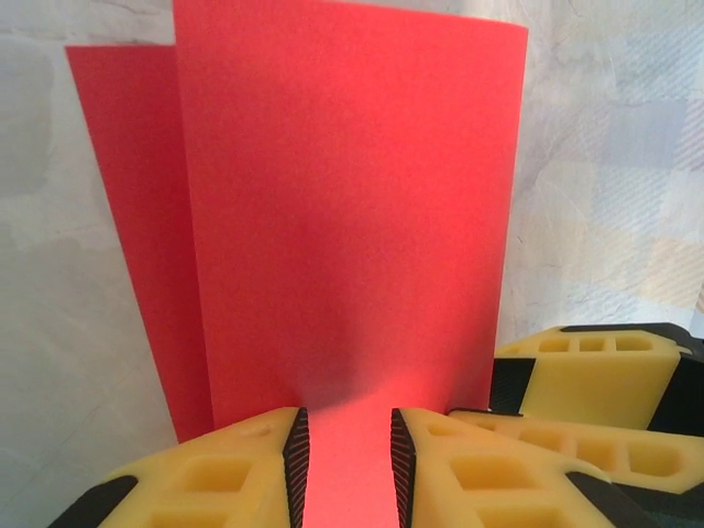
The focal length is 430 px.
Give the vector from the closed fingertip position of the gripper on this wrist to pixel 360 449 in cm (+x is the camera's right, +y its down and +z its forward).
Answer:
(0.3, 1.1, 1.5)

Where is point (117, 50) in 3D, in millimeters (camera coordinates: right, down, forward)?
(-34, -32, 63)

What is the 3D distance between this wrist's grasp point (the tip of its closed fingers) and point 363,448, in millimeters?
19

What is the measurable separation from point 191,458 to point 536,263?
0.151 m

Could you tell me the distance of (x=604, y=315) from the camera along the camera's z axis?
25.7cm

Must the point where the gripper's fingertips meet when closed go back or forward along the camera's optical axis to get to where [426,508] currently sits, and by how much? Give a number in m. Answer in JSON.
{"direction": "back", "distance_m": 0.029}

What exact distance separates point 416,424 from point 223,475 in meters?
0.034

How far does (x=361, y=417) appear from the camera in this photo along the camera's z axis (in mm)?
105

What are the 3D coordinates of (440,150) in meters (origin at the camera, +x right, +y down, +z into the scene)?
(0.022, -0.027, 0.099)

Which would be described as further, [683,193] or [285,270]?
[683,193]

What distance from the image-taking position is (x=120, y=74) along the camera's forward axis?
0.064m

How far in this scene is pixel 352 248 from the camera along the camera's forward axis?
9.2 cm

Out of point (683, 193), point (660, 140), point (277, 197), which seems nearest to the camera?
point (277, 197)

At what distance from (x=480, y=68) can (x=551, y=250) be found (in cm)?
10.8

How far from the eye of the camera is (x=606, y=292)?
249 millimetres

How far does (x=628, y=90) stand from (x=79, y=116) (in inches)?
8.96

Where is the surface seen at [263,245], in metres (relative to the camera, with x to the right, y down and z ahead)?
(-0.015, -0.004, 0.081)

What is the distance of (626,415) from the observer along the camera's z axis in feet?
0.436

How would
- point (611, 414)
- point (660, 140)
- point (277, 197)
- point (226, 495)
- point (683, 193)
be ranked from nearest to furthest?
point (226, 495), point (277, 197), point (611, 414), point (660, 140), point (683, 193)

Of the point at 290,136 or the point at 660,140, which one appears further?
the point at 660,140

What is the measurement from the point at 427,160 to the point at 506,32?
39mm

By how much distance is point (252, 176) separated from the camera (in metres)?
0.076

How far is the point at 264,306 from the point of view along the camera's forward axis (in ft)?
0.275

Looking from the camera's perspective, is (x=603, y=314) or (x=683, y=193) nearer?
(x=603, y=314)

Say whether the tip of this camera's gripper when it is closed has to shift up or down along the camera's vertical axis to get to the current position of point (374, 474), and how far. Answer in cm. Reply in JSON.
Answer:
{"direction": "down", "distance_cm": 2.0}

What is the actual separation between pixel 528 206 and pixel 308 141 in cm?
10.9

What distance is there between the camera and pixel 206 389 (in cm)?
8.6
